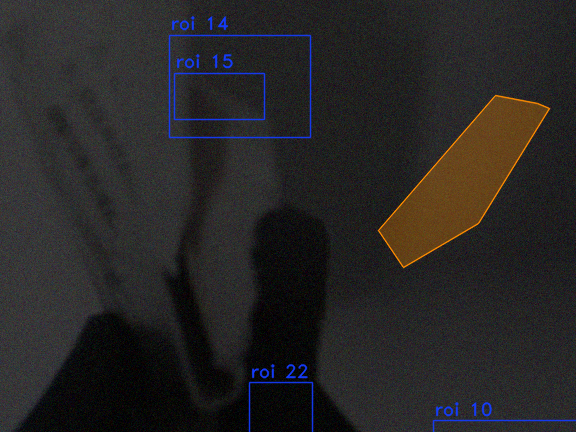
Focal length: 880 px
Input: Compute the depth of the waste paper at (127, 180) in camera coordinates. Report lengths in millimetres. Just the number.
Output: 107
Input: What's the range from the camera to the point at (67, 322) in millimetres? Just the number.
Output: 150
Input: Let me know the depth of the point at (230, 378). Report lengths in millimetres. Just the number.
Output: 103
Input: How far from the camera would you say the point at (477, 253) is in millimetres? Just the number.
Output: 137
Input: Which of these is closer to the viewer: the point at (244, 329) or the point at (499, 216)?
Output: point at (244, 329)
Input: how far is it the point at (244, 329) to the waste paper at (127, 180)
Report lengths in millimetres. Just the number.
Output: 23
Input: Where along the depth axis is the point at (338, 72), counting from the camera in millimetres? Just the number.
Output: 123
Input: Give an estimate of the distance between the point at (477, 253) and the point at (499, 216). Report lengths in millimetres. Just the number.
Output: 7
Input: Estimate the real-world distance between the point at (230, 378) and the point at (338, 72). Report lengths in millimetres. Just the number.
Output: 45
